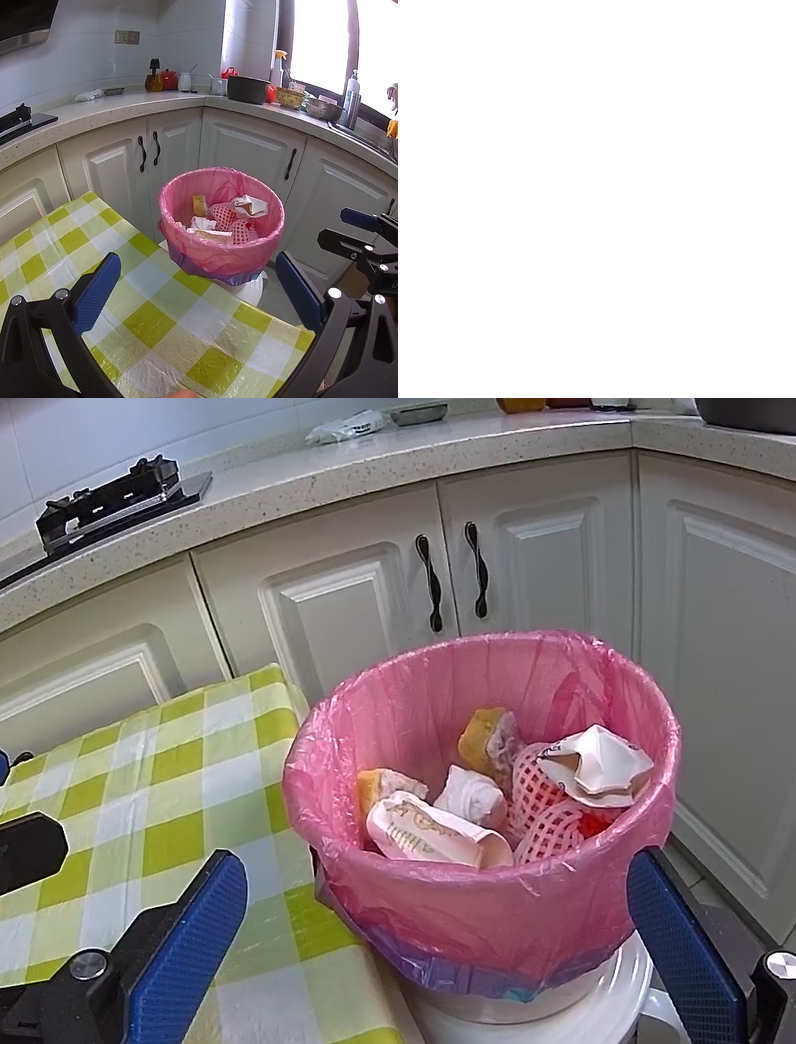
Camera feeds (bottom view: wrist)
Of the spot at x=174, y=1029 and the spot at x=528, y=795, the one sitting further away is the spot at x=528, y=795.
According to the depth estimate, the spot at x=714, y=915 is 0.080 metres from the camera.
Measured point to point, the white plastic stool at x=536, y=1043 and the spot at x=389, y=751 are 0.261 metres apart.
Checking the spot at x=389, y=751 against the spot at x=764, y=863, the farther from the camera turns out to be the spot at x=764, y=863.
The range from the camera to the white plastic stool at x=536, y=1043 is 0.339 metres.
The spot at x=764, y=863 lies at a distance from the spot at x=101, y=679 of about 0.946 metres.
